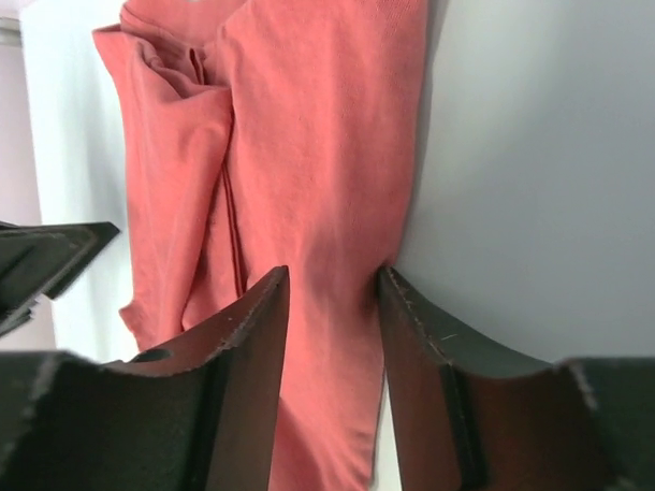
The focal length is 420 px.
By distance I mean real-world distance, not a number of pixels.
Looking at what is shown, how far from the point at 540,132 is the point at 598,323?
57mm

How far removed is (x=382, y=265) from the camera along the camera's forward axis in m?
0.155

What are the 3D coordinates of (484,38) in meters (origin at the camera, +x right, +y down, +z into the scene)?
(0.048, -0.064, 0.122)

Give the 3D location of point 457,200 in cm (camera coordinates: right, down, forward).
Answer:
(4.3, -1.5, 13.5)

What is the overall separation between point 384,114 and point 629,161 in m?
0.074

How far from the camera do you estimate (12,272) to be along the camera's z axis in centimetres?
25.8

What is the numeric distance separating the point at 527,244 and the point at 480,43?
6.4 cm

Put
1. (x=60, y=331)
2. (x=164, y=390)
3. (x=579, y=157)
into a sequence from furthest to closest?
(x=60, y=331), (x=579, y=157), (x=164, y=390)

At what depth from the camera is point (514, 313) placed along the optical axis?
0.414 ft

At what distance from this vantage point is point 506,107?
121mm

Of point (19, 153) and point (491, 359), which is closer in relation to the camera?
point (491, 359)

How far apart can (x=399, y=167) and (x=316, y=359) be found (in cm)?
9.2

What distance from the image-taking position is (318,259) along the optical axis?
169 millimetres

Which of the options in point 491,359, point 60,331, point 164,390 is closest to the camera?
point 164,390

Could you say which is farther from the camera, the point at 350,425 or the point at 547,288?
the point at 350,425

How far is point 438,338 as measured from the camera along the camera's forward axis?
0.091 metres

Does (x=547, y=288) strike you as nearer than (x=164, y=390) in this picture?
No

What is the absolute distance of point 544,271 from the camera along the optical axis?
0.390ft

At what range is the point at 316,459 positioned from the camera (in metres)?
0.193

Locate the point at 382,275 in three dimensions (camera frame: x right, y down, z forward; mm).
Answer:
(19, 11, 147)

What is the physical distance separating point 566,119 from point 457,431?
0.303ft

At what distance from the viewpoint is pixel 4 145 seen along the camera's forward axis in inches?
22.81

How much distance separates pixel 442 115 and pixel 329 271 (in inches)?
2.88
